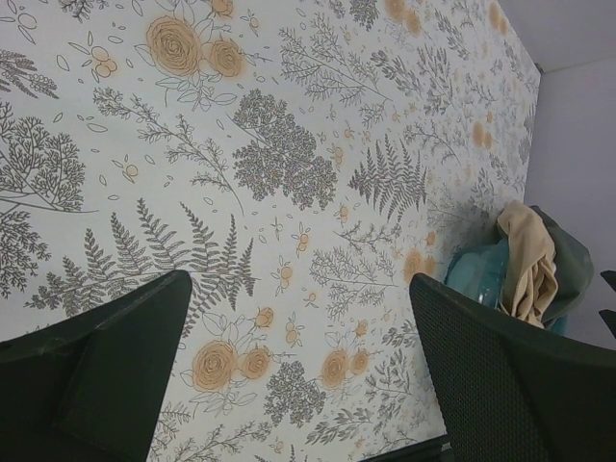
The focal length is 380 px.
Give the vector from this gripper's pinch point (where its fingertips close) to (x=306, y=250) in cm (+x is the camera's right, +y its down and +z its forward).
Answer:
(0.7, -0.3, 20.6)

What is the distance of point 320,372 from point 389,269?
0.479 feet

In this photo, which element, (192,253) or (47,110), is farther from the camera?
(192,253)

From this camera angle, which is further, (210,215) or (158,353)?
(210,215)

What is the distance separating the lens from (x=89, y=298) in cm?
23.2

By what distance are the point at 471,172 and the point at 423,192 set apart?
0.144 m

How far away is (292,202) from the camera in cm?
34.0

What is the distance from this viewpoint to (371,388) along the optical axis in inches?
17.30

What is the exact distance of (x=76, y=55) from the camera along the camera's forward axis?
0.220 m

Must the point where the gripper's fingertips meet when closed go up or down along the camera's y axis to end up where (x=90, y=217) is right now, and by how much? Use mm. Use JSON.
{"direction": "up", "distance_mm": 29}

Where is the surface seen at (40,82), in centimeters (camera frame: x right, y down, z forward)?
(-14.6, -8.6, 20.9)

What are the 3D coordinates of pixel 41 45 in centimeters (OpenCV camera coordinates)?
(-14.5, -10.6, 20.9)

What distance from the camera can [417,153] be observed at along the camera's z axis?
1.558ft

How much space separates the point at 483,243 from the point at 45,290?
61.5cm

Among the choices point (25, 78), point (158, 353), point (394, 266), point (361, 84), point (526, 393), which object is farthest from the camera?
point (394, 266)

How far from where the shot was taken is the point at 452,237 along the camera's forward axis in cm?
55.5

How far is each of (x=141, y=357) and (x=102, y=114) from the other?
7.20 inches

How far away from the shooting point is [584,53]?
727mm

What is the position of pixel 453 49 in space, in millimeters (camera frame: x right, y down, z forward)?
(215, -259, 523)

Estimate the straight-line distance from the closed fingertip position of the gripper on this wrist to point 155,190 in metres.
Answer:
0.153

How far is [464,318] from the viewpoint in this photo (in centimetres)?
9.9

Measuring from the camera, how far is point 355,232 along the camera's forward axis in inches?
15.86

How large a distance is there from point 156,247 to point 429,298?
0.196 m

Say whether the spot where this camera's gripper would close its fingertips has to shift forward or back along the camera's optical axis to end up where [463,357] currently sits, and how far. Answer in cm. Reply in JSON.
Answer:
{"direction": "back", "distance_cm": 5.0}

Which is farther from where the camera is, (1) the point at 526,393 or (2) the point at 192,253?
(2) the point at 192,253

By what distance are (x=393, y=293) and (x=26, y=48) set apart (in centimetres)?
40.4

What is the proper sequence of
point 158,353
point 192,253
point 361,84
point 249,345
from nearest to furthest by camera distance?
1. point 158,353
2. point 192,253
3. point 249,345
4. point 361,84
